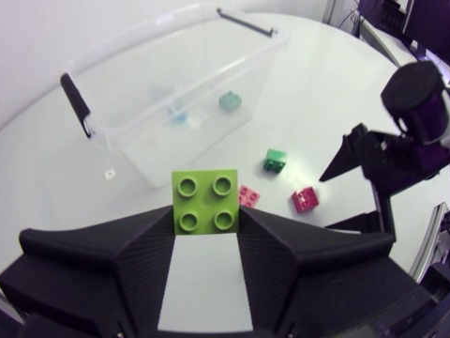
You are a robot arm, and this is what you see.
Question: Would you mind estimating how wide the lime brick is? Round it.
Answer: Around 3 cm.

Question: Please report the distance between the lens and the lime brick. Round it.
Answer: Around 10 cm.

